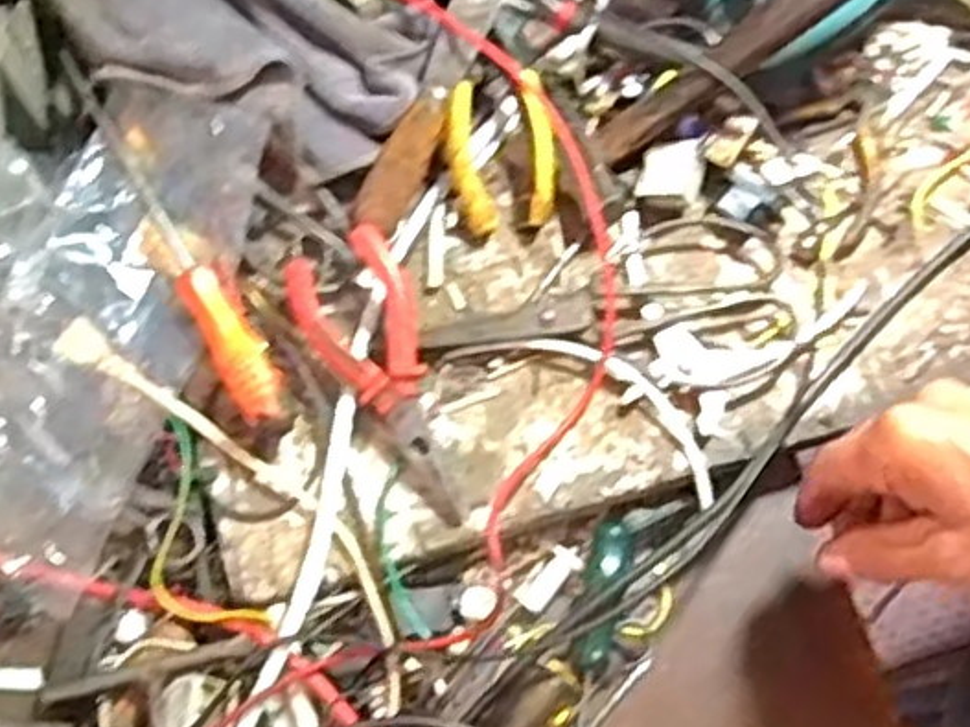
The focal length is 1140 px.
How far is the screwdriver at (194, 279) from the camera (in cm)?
57.4
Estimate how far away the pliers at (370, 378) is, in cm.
54.7
